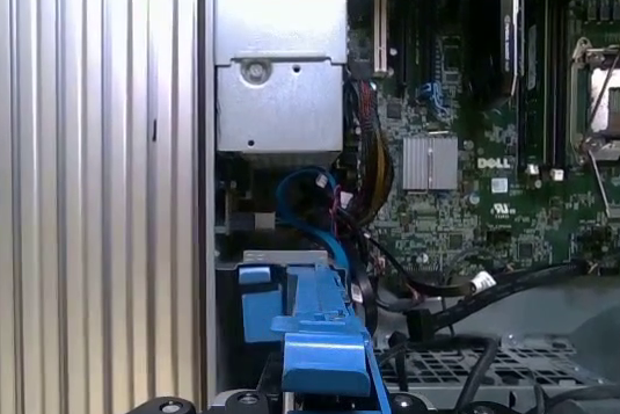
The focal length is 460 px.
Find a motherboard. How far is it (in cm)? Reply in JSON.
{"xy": [489, 144], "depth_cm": 36.9}
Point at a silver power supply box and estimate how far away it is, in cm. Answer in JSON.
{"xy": [281, 74], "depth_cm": 22.7}
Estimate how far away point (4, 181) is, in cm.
39.2
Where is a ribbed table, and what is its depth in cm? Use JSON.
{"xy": [49, 202], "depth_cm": 39.3}
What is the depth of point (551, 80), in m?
0.35
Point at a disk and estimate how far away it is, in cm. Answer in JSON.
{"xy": [318, 329], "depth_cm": 13.4}
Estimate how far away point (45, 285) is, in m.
0.39
